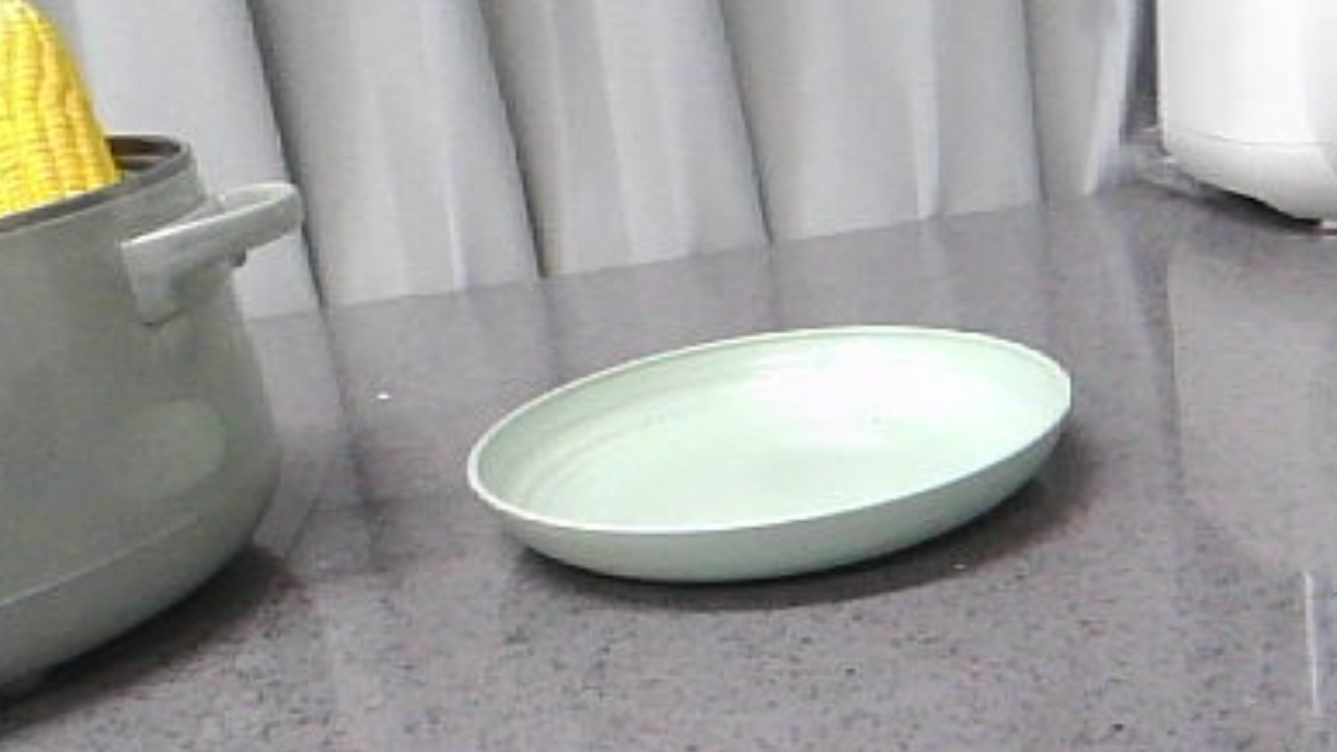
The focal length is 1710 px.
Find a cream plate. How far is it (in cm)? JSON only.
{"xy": [774, 455], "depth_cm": 59.9}
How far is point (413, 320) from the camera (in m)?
0.909
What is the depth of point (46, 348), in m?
0.473
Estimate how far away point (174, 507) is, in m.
0.510
